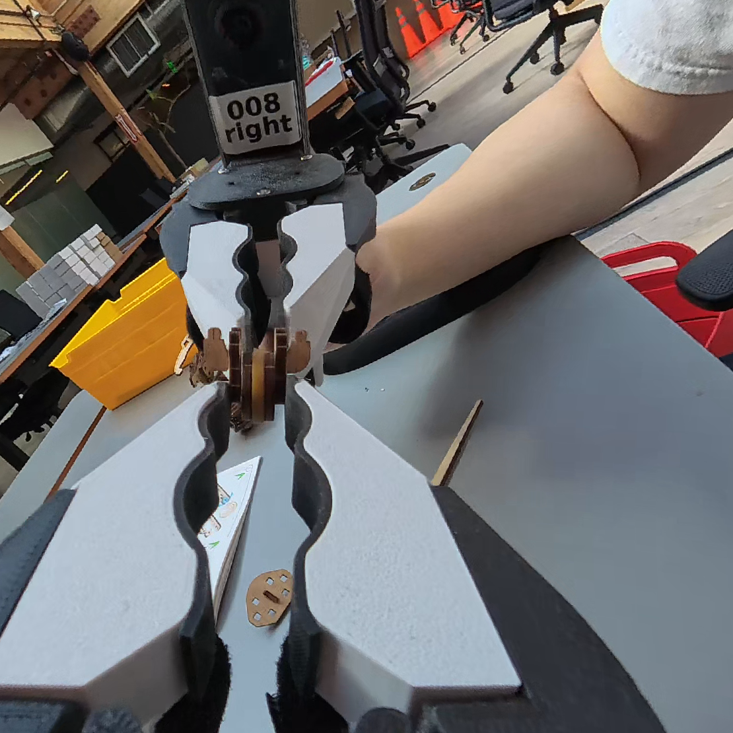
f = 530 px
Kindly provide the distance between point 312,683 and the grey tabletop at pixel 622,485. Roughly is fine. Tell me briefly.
approx 196 millimeters
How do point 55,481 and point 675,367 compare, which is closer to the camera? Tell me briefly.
Closer: point 675,367
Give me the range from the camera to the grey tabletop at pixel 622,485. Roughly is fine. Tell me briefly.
234 millimeters or so.
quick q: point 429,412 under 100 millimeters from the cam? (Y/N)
N
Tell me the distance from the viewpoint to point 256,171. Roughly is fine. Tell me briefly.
Somewhere near 263 millimeters.
